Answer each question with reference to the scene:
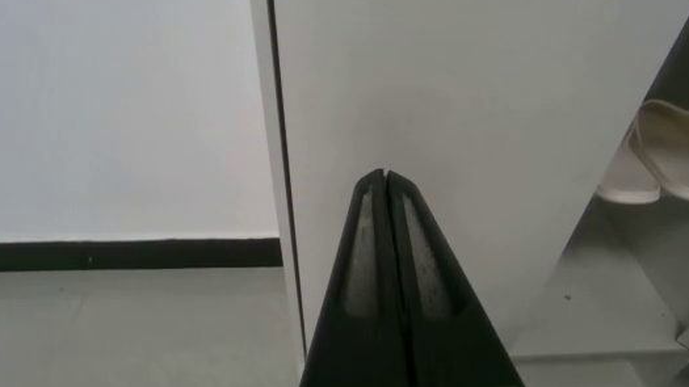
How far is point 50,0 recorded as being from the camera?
0.546m

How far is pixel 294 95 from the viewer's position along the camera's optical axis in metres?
0.294

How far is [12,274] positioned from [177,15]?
64.4 centimetres

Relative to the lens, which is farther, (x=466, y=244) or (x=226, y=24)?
(x=226, y=24)

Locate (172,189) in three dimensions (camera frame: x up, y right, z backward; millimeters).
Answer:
(6, -294, -739)

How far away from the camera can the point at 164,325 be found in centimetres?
75.9

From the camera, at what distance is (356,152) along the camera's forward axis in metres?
0.329

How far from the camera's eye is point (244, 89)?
2.050 ft

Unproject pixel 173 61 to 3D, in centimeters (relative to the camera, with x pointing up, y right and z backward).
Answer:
(18.1, -23.4, -59.6)

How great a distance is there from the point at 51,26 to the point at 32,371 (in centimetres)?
54.4

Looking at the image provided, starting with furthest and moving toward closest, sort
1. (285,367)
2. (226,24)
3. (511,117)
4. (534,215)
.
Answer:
(285,367) → (226,24) → (534,215) → (511,117)

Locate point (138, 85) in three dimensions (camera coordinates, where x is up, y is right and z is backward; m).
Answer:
(0.153, -0.294, -0.619)

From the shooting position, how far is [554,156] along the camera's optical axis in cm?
34.2

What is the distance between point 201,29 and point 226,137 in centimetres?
16.5

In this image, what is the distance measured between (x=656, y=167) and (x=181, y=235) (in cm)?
74.1

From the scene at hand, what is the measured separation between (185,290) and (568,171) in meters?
0.697

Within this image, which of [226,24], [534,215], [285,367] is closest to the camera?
[534,215]

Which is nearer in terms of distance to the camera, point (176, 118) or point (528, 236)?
point (528, 236)

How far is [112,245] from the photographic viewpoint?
0.808 metres

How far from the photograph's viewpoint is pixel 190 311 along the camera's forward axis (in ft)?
2.559

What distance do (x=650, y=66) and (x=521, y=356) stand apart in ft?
1.359

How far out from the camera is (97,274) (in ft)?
2.744

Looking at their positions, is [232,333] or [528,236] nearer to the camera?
[528,236]
